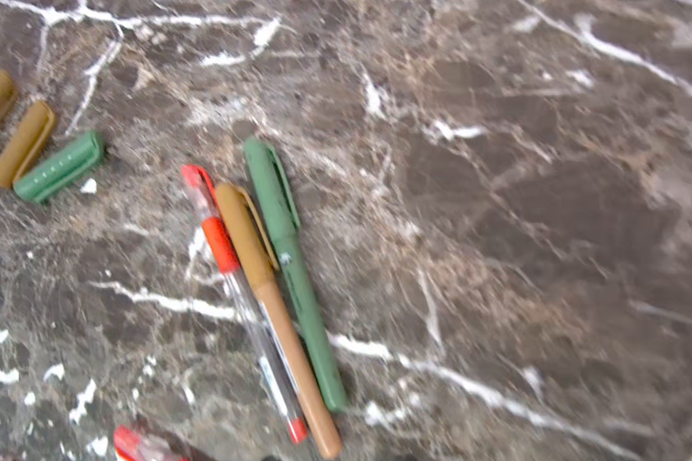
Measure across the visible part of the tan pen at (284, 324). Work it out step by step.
Physical span ≈ 13.6 cm
Edge pixels: (226, 183), (338, 454)
Span in the image = sqrt((338 - 226)^2 + (454 - 183)^2) = 293 px
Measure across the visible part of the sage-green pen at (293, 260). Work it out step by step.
Physical span ≈ 13.7 cm
Edge pixels: (257, 139), (339, 411)
Span in the image = sqrt((339 - 257)^2 + (411 - 139)^2) = 284 px
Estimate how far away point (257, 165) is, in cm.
21.4
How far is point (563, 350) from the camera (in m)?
0.174
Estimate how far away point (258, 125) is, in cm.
23.4
